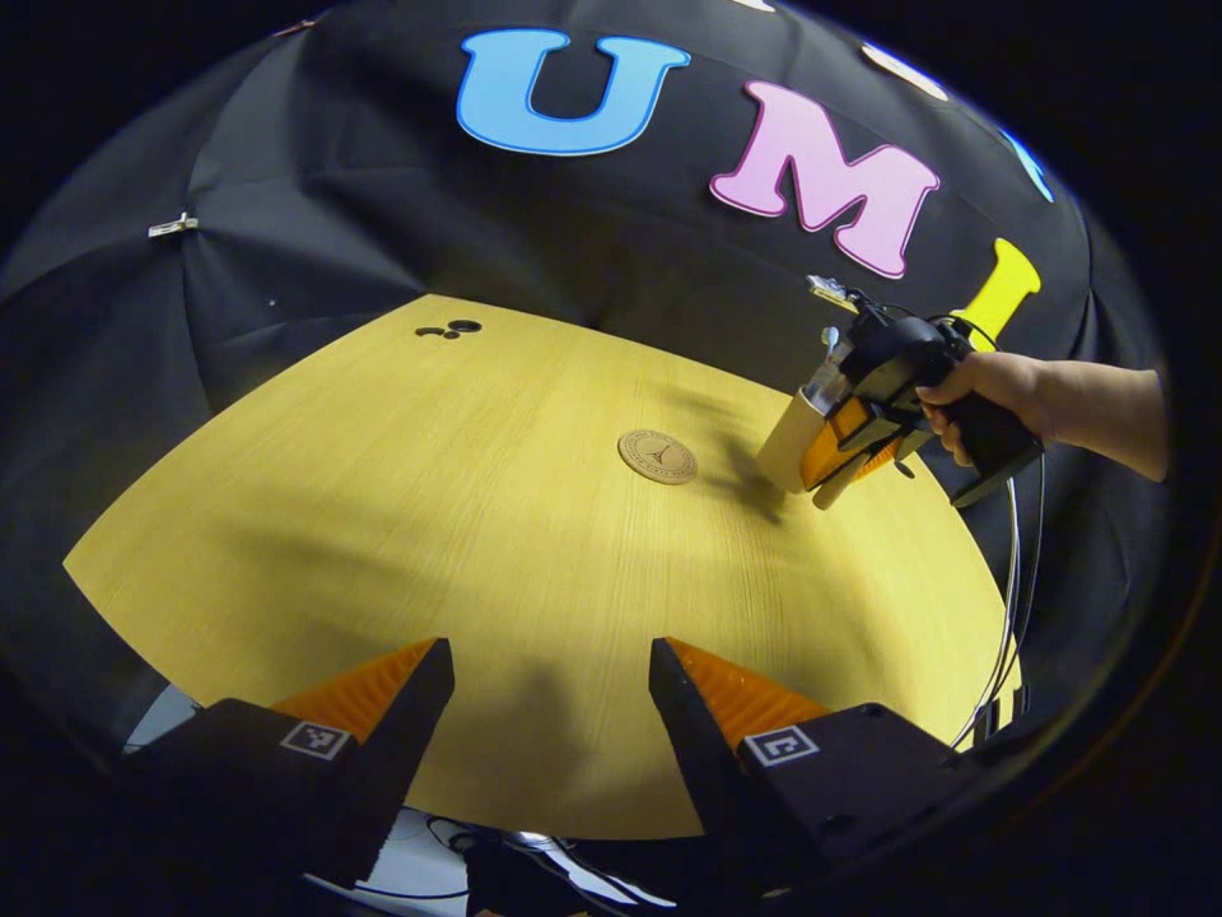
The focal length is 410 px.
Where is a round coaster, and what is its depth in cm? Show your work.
Position in the image: (653, 454)
Edge pixels: (620, 437), (694, 475)
Size in pixels = sqrt((694 - 620)**2 + (475 - 437)**2) = 83 px
Real size ~ 9.5 cm
Distance = focal length * real size / size in pixels = 410 * 9.5 / 83 = 46.9 cm
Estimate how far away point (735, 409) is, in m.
0.588
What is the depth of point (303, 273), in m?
0.537
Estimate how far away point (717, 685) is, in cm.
10.8
